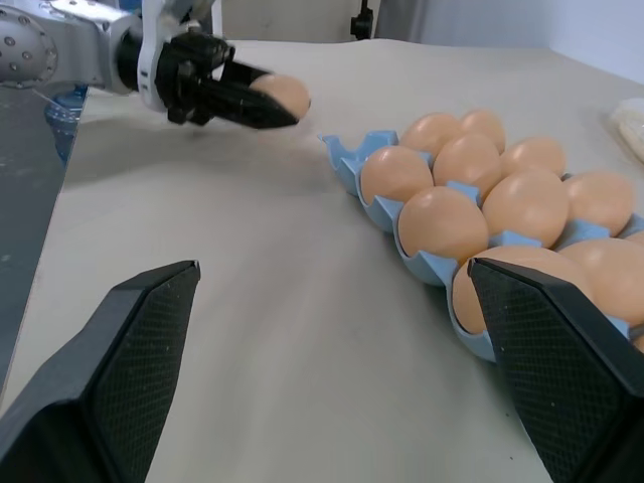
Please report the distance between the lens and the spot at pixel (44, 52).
251 millimetres
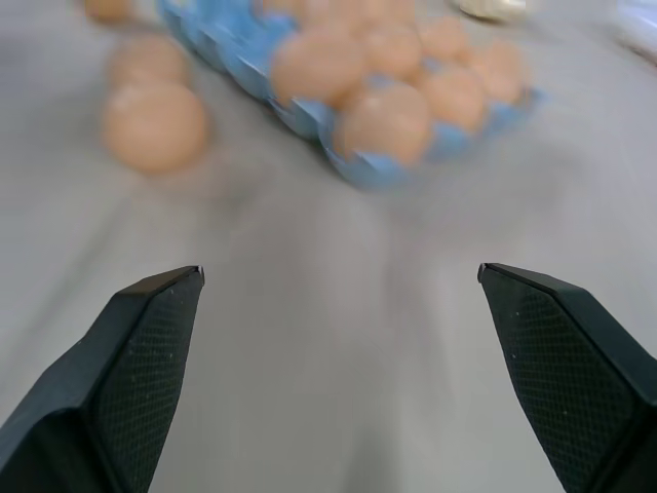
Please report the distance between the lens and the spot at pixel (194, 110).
196 millimetres
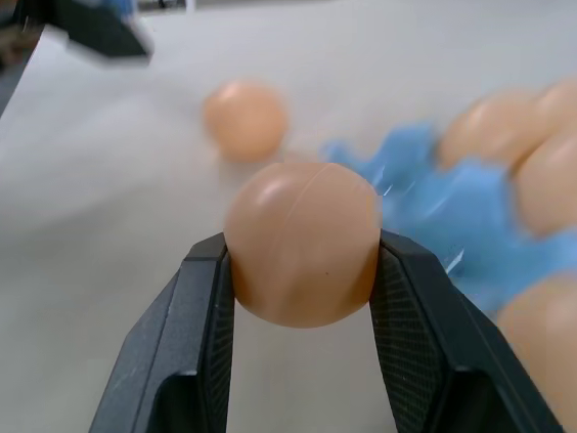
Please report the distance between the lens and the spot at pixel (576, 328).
89 millimetres
